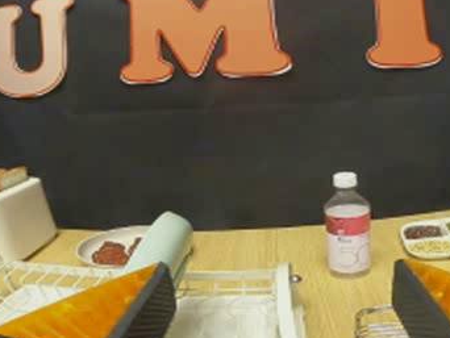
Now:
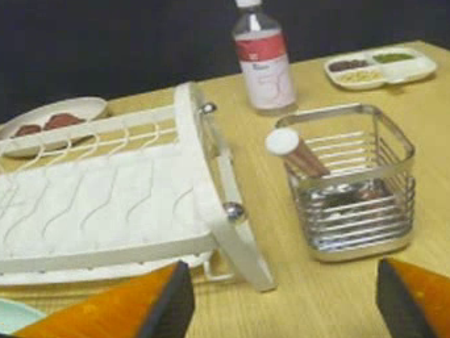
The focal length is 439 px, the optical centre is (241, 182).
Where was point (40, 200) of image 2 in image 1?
hidden
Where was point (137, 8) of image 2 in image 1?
[235, 150]
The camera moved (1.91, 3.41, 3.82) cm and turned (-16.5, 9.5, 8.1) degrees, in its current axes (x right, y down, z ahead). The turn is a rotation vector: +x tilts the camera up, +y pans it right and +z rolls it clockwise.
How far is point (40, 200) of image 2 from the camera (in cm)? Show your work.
Match in image 1: hidden, so can't triangulate
Estimated depth: about 44.8 cm
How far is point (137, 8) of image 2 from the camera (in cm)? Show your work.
Match in image 1: (235, 150)
Lens distortion: too large to triangulate
Estimated depth: about 71.5 cm
